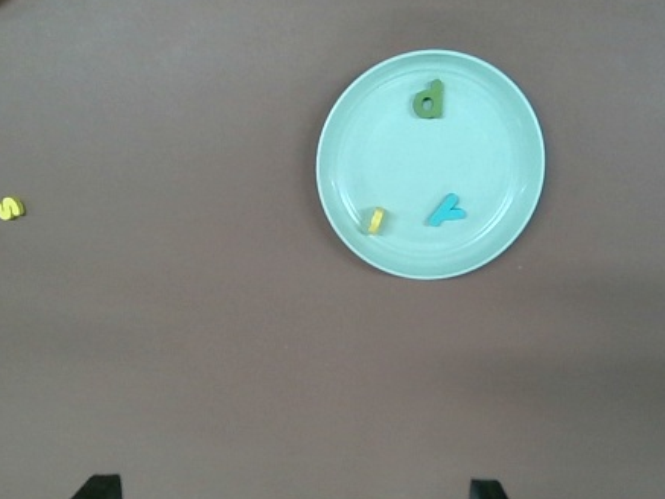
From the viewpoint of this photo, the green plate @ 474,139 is fifty-three centimetres away.
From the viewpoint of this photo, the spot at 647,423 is fifty-seven centimetres away.
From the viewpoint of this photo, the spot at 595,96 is fifty-two centimetres away.
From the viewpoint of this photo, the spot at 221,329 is sixty centimetres away.
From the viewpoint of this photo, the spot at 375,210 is fifty-five centimetres away.
